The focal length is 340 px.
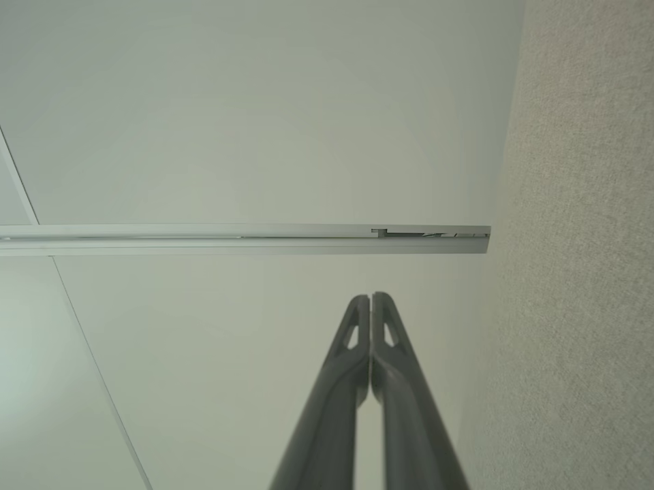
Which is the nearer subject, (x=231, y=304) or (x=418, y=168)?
(x=418, y=168)

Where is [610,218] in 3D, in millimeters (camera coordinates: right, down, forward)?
(161, -16, 174)

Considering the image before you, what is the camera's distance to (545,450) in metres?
0.214

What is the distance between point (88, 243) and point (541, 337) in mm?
876

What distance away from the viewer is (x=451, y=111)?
63.3cm

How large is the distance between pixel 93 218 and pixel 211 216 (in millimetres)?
260

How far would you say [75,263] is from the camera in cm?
81.3

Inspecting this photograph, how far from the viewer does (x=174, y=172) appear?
73.2 centimetres

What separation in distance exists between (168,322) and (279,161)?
47.5 cm

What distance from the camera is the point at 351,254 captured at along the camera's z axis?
2.449 ft

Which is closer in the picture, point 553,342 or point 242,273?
point 553,342

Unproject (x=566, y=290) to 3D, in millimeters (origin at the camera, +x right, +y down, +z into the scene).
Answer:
(163, 31, 209)

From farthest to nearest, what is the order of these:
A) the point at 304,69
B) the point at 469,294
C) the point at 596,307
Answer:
the point at 469,294 → the point at 304,69 → the point at 596,307

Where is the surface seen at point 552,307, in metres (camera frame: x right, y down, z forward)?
(0.164, 0.045, 0.224)

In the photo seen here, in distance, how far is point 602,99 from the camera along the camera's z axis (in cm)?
19.0

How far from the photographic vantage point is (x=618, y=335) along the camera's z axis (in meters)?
0.158

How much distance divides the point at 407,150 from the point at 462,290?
1.107 ft

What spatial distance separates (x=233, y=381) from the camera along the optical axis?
878 millimetres

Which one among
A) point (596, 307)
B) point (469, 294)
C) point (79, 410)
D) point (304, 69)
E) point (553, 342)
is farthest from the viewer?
point (79, 410)

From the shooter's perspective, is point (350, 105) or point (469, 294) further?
point (469, 294)

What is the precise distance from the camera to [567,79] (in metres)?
0.234

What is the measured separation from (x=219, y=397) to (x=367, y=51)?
87.9cm

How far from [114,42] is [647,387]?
0.866 meters
